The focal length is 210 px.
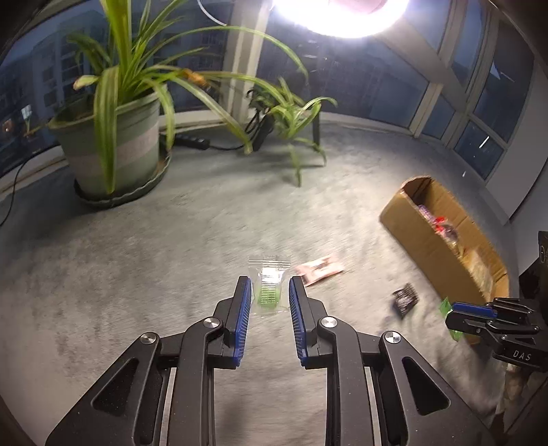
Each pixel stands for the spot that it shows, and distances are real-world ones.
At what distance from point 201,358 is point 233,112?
422 millimetres

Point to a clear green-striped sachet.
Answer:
[269, 292]

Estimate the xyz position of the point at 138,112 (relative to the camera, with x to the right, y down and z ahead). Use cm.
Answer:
(-12.8, -11.2, 15.3)

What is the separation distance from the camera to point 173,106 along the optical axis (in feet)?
1.111

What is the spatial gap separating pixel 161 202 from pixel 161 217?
2.5 centimetres

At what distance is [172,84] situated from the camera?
0.299 meters

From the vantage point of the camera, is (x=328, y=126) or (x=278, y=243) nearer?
(x=278, y=243)

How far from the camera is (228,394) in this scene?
0.117 m

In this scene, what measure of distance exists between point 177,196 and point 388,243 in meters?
0.278

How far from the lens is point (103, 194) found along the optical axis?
189 mm

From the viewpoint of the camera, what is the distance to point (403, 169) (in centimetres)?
44.7

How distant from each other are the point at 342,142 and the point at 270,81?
221 mm

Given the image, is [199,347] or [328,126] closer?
[199,347]

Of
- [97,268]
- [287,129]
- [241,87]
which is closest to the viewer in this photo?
[97,268]

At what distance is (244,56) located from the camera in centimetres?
28.4

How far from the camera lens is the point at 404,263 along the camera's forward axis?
23.5 cm

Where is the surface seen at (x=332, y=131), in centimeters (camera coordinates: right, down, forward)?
(16.0, -24.4, 48.1)

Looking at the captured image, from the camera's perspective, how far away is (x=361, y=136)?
51.9 centimetres
